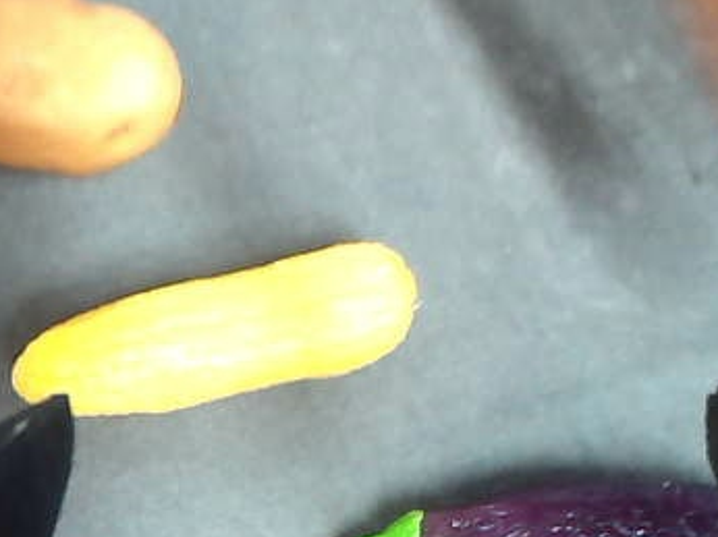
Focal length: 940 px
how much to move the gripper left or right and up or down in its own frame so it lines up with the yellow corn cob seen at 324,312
2.3cm left, then 6.2cm down
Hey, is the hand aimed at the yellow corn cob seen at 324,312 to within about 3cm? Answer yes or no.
no
